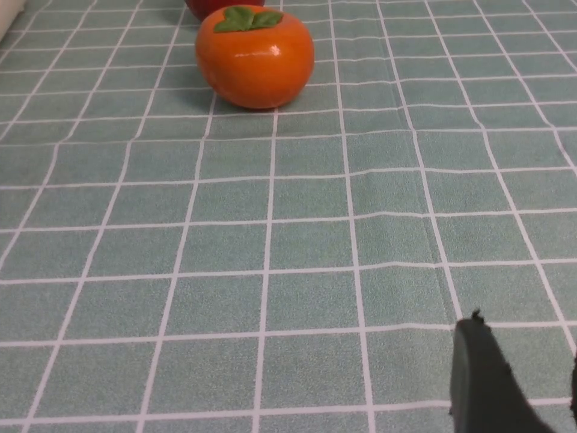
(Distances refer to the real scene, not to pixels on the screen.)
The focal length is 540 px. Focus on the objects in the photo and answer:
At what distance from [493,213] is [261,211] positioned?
0.135 metres

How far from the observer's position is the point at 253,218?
31.9 cm

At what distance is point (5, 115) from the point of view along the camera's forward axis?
42.2 cm

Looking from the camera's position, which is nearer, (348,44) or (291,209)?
(291,209)

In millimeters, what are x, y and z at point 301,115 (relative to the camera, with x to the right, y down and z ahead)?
(10, -74, 399)

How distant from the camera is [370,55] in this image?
464 mm

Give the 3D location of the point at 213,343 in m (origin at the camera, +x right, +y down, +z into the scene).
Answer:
(-0.035, 0.059, 0.257)

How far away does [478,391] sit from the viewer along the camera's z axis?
0.273 feet

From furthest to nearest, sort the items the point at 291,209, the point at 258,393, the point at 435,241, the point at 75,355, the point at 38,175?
1. the point at 38,175
2. the point at 291,209
3. the point at 435,241
4. the point at 75,355
5. the point at 258,393

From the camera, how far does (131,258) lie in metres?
0.301

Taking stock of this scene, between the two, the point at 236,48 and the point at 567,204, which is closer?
the point at 567,204

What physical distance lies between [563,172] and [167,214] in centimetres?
24.3

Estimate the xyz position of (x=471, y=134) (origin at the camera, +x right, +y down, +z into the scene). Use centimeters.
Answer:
(12.5, -5.6, 36.8)

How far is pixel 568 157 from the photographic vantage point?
1.126 ft

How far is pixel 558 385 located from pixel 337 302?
0.105m

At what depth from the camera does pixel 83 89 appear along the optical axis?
445 millimetres

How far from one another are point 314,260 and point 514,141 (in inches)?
6.71

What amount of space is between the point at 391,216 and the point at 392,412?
121 mm

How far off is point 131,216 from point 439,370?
0.195 meters

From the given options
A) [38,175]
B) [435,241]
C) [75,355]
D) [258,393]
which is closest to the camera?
[258,393]

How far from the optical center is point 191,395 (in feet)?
0.780

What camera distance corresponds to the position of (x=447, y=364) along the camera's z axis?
23.8cm

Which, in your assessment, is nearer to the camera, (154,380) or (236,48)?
(154,380)
